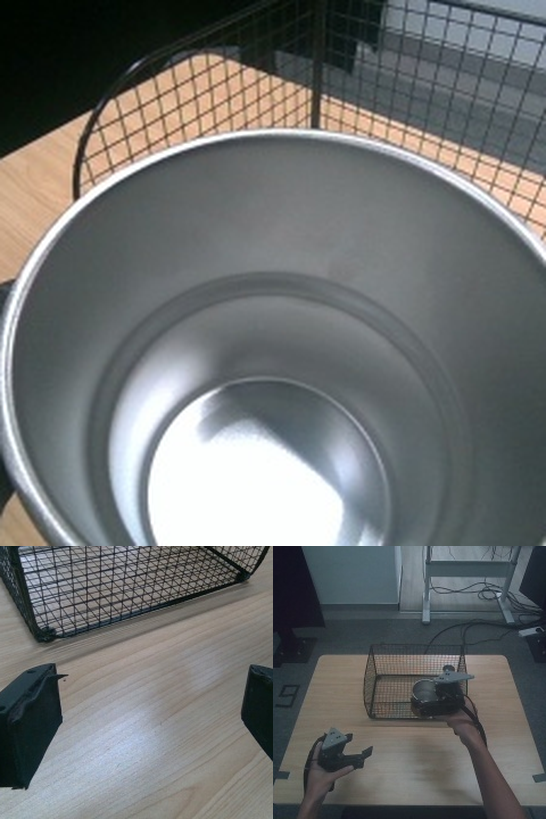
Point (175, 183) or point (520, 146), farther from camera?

point (520, 146)

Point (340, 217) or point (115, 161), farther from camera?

point (115, 161)

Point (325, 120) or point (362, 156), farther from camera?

point (325, 120)

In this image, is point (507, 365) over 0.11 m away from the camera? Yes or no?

no

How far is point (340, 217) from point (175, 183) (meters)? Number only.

0.028

